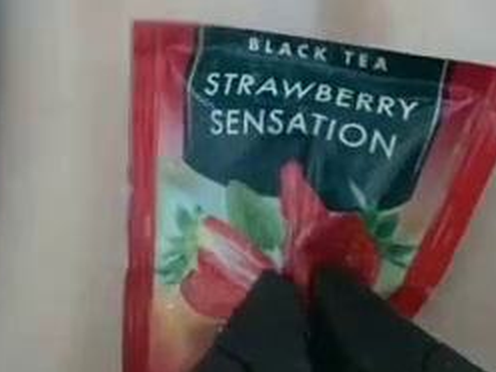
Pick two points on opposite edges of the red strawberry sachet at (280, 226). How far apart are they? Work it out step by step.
Physical size ≈ 5.3 cm
Edge pixels: (129, 222), (461, 232)
Apparent size = sqrt((461 - 129)^2 + (232 - 222)^2) = 332 px
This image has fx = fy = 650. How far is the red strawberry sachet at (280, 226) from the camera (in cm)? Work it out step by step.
Distance from the camera = focal length * physical size / apparent size = 650 * 5.3 / 332 = 10.4 cm
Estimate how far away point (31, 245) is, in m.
0.119
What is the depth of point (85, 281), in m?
0.116
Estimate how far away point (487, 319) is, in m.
0.105
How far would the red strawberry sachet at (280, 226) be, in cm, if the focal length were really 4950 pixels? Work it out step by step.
Distance from the camera = focal length * physical size / apparent size = 4950 * 5.3 / 332 = 79.0 cm
